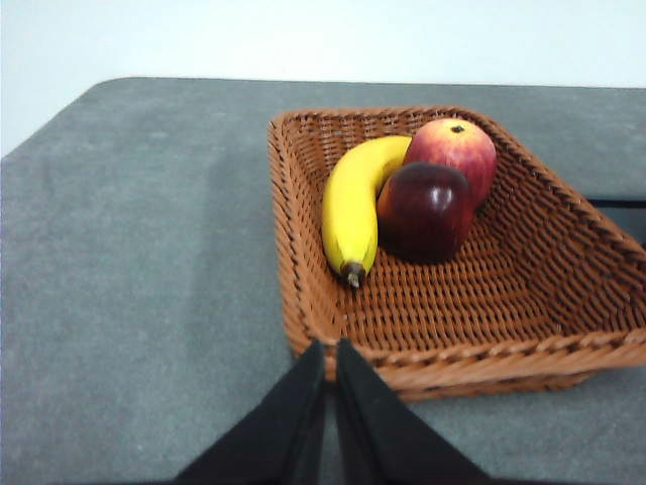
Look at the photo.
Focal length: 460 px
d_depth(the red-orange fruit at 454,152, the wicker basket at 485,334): 2 in
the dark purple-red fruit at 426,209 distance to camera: 11 in
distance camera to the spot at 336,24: 26 in
